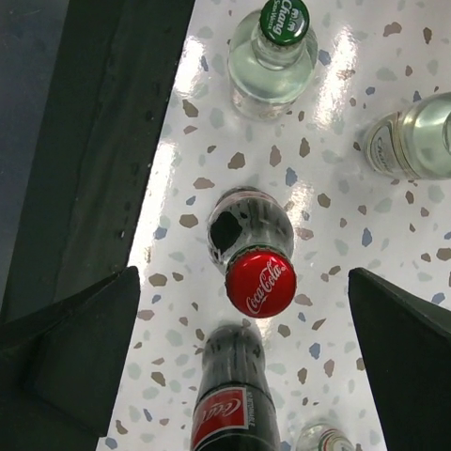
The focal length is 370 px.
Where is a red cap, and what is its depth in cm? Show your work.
Position in the image: (260, 277)
Opposite edges: (225, 284), (295, 284)
Size in the image = 295 − 225 = 70 px
True size ≈ 2.6 cm
Depth = focal length × true size / size in the image = 370 × 2.6 / 70 = 13.7 cm
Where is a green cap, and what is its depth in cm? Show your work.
Position in the image: (283, 18)
Opposite edges: (259, 23), (309, 23)
Size in the image = 309 − 259 = 50 px
True size ≈ 2.7 cm
Depth = focal length × true size / size in the image = 370 × 2.7 / 50 = 20.0 cm
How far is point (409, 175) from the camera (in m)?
0.303
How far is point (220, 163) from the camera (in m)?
0.373
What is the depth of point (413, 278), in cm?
39.7
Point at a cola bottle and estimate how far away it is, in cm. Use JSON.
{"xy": [235, 412], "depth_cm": 24.4}
